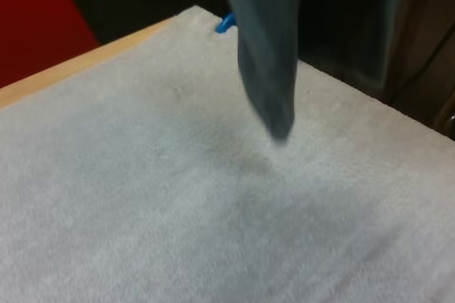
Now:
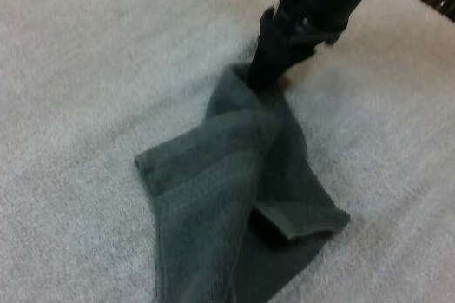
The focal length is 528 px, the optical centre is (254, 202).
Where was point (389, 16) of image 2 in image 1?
[394, 140]
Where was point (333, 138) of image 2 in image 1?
[349, 253]
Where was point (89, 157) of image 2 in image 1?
[128, 282]
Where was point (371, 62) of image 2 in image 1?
[380, 181]
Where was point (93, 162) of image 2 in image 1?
[131, 286]
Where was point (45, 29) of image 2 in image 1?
[93, 172]
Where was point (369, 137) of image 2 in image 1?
[382, 250]
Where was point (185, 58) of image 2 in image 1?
[212, 188]
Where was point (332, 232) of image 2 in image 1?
out of view
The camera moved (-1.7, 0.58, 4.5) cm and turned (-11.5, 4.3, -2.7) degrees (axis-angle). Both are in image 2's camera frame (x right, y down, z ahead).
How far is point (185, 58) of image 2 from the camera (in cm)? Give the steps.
In image 1: (212, 188)
Lens distortion: small
Without the rotation = (212, 188) rotated by (11.5, -4.3, 2.7) degrees = (173, 76)
Shift in y = 76 − 58 = 18 px
Pixels from centre = 76 − 202 = -126 px
Depth = (focal length × move down − pixels from centre × move ahead) / shift = (528 × 0.58 − (-126) × 4.5) / 18 = (306.24 − (-567)) / 18 = 873.24 / 18 = 48.5 cm
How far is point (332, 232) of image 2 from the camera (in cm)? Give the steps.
In image 1: out of view, so can't triangulate
Depth ≈ 41.9 cm
